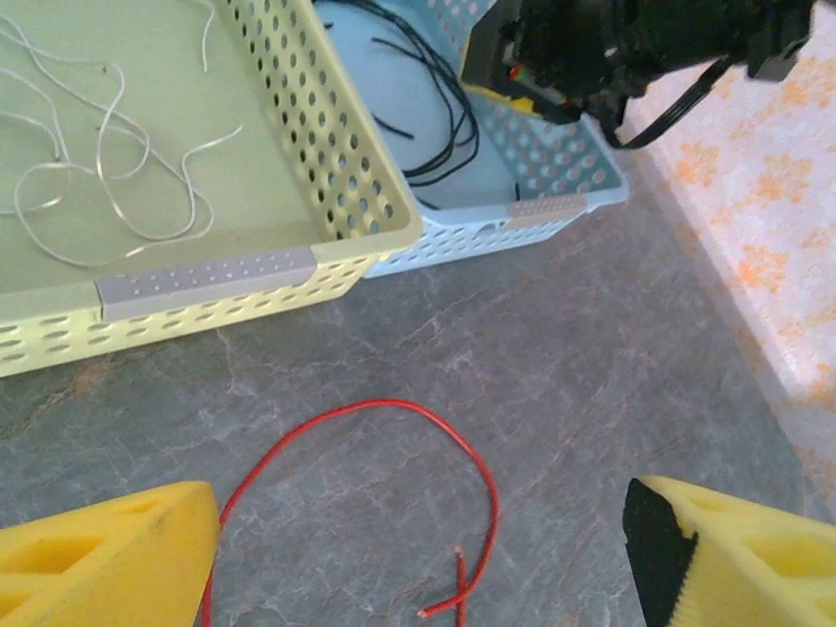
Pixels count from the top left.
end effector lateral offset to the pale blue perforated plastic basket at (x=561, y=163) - Right by 0.11m
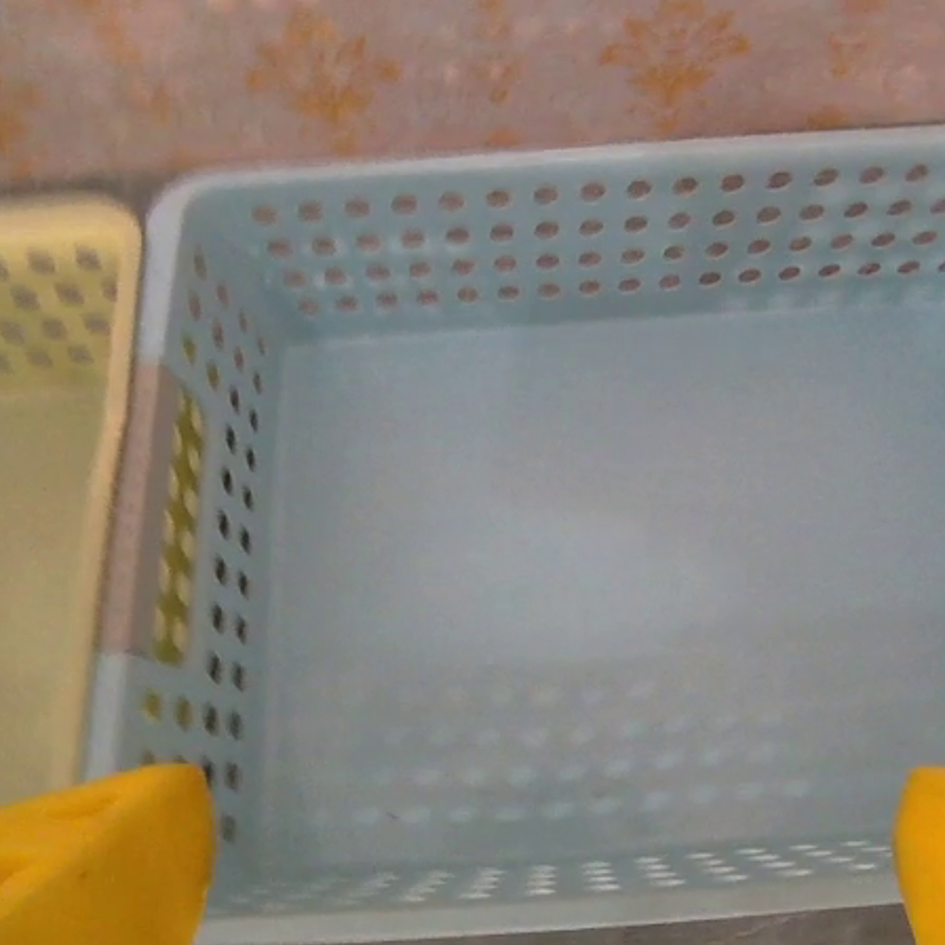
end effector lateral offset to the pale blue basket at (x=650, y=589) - Right by 0.03m
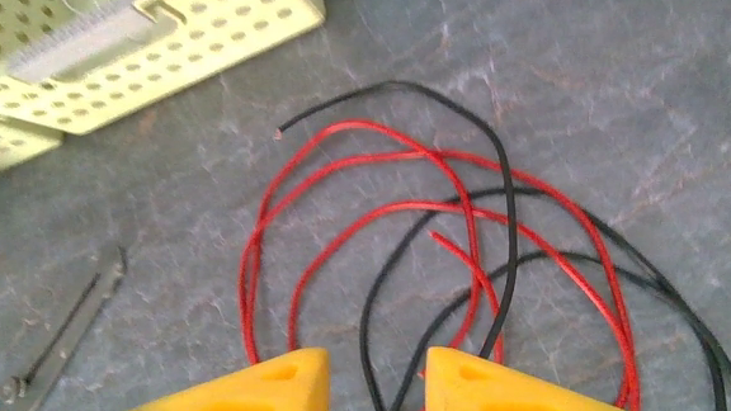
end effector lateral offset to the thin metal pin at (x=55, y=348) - Left by 0.20m
